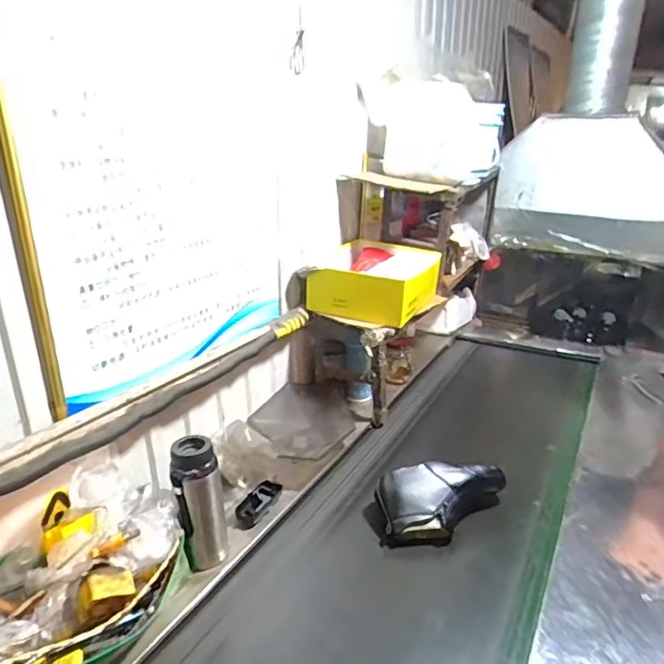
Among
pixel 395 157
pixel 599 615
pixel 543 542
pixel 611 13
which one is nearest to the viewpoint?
pixel 599 615

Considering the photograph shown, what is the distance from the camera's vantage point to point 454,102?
135.8 cm

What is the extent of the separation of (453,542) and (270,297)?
71.2 cm

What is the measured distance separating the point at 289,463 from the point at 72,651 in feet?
1.859

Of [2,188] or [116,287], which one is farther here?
[116,287]

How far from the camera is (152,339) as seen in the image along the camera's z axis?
3.323 ft

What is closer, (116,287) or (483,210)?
(116,287)

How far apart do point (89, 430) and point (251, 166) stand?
0.625 metres

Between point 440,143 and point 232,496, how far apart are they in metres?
1.037

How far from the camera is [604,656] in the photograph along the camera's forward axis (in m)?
0.798

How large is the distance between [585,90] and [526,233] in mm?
618

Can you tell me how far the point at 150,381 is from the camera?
100.7cm

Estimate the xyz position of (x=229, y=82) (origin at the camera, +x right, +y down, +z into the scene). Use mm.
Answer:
(-204, -497, 1045)

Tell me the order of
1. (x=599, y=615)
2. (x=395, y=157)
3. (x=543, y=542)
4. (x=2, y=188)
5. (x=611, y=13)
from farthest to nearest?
(x=611, y=13)
(x=395, y=157)
(x=543, y=542)
(x=599, y=615)
(x=2, y=188)

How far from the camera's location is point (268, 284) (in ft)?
4.346

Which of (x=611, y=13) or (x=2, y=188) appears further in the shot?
(x=611, y=13)

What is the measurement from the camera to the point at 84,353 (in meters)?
0.881

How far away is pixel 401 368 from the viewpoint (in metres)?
1.677

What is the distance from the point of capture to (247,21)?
42.17 inches

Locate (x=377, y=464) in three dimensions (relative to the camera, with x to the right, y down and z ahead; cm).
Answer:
(12.3, 35.7, 140.8)

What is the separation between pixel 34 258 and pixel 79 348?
174mm

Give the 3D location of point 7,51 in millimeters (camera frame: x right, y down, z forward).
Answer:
(-407, -351, 658)

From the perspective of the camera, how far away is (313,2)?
46.35 inches
